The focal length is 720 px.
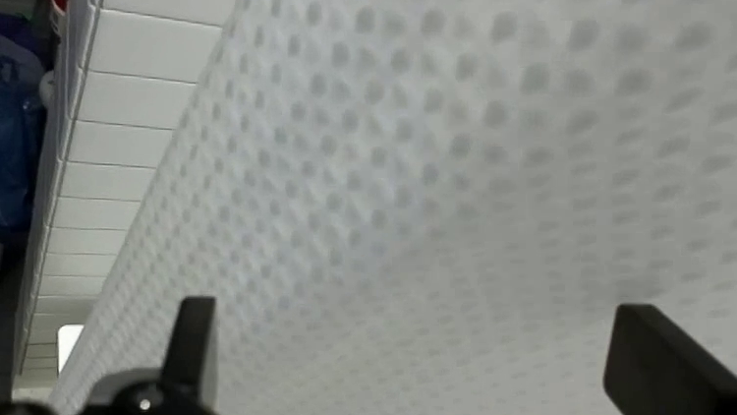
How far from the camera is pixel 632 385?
0.157m

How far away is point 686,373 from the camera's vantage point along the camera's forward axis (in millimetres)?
138

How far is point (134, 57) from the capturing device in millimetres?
562

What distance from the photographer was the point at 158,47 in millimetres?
557

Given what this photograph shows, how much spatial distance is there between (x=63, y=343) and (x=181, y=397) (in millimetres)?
953

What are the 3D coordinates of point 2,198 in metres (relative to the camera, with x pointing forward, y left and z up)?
(1.395, 0.743, 0.021)

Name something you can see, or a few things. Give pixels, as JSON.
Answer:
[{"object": "white dimpled shower curtain", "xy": [489, 189]}]

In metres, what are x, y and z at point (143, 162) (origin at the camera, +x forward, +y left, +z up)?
(0.700, 0.223, 0.045)

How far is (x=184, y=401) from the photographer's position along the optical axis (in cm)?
10.9

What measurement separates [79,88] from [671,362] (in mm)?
549

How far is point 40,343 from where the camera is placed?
3.677ft

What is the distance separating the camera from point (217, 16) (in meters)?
0.541

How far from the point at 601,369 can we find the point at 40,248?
789 millimetres

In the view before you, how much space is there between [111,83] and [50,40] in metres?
1.117

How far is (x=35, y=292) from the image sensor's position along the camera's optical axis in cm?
93.7
